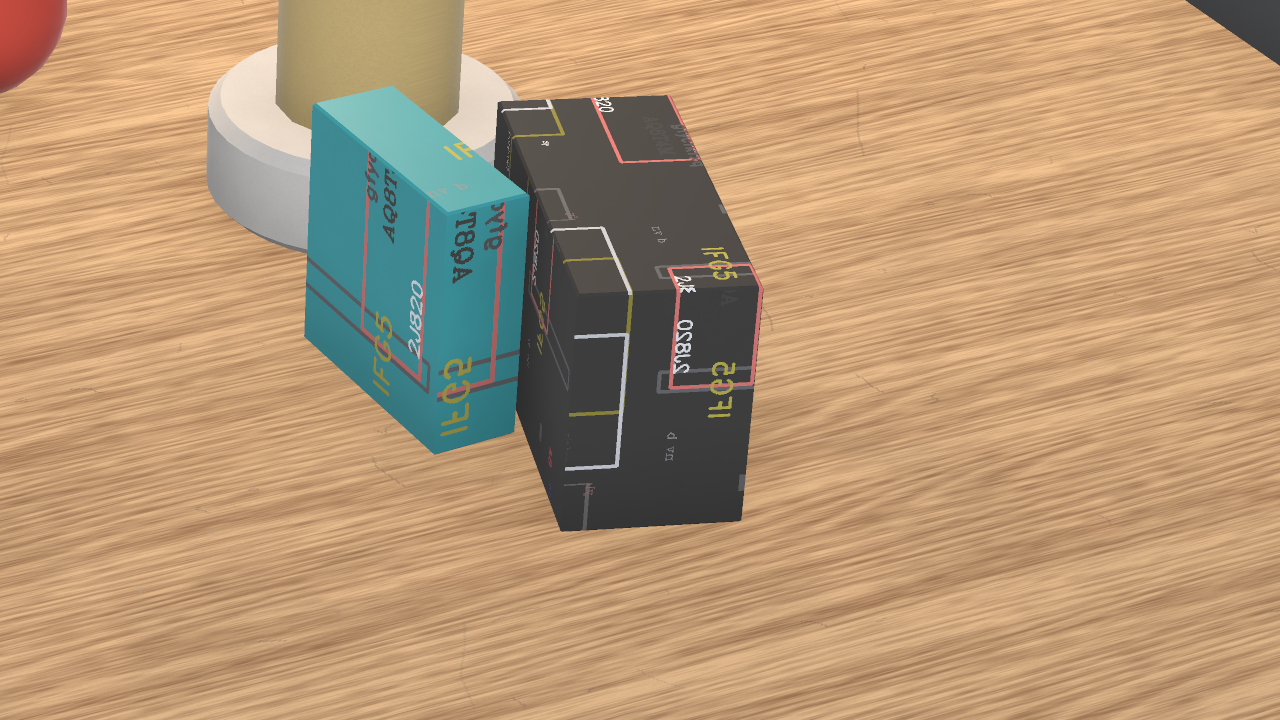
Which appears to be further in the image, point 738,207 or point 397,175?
point 738,207

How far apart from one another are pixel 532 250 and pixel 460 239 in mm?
31

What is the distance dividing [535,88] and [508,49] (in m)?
0.032

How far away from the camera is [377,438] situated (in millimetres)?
1341

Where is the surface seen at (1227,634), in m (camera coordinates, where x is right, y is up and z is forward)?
(0.172, -0.080, 1.279)

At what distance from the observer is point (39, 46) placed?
1.496 meters

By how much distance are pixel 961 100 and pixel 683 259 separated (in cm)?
31.1

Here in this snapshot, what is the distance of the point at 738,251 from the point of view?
129.0 cm

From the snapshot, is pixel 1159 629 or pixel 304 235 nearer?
pixel 1159 629

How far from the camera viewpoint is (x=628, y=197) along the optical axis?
51.74 inches

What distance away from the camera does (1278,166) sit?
5.059ft

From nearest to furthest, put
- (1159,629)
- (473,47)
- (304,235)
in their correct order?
(1159,629)
(304,235)
(473,47)

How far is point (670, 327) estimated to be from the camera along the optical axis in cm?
127.3

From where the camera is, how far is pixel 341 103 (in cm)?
134.9

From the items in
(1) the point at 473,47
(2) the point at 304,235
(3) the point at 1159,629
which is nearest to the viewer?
(3) the point at 1159,629

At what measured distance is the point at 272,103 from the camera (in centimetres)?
145.3

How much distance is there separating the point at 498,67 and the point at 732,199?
12.2 cm

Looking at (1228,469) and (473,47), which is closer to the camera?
(1228,469)

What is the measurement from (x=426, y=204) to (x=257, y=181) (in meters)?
0.144

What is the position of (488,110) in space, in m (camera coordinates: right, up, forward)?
(-0.051, 0.083, 1.460)

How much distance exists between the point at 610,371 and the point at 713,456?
46 millimetres

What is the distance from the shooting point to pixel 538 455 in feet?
4.358

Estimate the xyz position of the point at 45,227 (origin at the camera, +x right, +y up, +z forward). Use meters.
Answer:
(-0.196, 0.044, 1.441)
